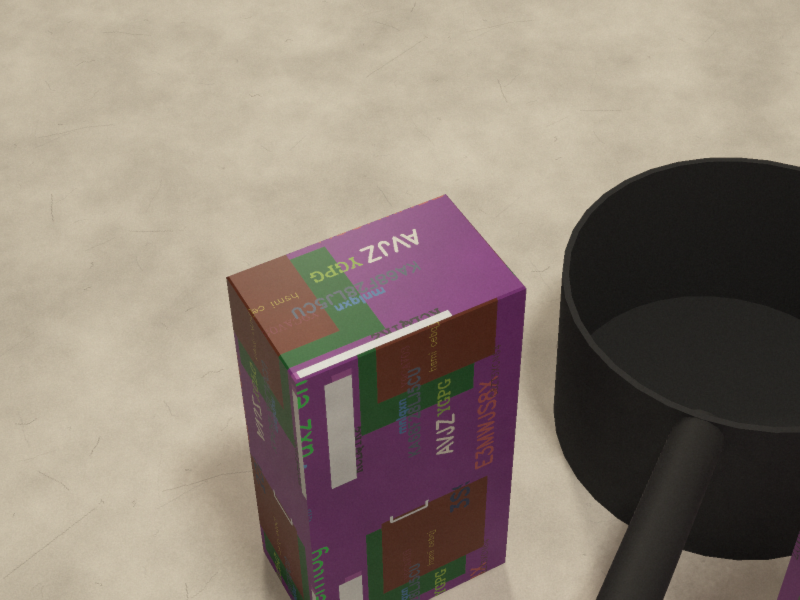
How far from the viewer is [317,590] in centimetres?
58.4

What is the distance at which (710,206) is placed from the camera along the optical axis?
714 millimetres

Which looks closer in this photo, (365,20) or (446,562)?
(446,562)

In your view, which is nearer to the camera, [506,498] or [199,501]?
[506,498]

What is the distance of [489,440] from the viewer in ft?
1.887

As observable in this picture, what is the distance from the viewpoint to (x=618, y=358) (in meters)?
0.728

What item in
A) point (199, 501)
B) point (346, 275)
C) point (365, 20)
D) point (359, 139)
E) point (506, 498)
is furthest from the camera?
point (365, 20)

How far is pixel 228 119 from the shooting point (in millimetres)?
870

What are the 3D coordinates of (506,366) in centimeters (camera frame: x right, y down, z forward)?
(4.0, 2.5, 54.7)

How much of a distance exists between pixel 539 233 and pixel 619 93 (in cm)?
13.7

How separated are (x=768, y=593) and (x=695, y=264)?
18.2 cm

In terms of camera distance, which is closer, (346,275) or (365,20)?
(346,275)

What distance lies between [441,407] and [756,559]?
19.5cm

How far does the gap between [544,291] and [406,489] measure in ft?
0.744

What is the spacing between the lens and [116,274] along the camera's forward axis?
0.779 metres

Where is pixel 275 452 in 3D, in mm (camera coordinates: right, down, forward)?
(-48, 59, 558)

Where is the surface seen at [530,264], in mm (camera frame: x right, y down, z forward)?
(71, -19, 781)

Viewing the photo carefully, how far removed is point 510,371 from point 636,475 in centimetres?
11.5

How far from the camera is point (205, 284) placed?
77.3 cm

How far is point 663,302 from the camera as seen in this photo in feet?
2.477

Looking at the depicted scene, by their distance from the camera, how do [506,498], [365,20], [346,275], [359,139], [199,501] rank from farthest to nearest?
1. [365,20]
2. [359,139]
3. [199,501]
4. [506,498]
5. [346,275]

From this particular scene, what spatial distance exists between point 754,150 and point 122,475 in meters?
0.413

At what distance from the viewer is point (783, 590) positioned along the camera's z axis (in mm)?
515
